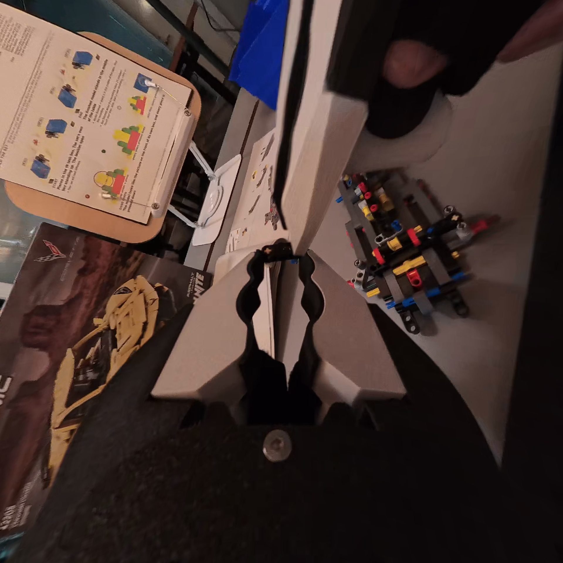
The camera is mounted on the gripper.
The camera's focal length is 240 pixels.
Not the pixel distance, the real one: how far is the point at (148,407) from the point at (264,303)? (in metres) 0.240 m
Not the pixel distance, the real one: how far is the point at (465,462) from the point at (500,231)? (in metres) 0.169 m
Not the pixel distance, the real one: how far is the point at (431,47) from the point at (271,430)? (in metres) 0.109 m
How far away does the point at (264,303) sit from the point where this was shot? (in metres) 0.300 m
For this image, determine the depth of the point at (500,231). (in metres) 0.159 m
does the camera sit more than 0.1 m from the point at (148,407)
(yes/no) No
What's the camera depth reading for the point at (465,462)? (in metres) 0.051 m
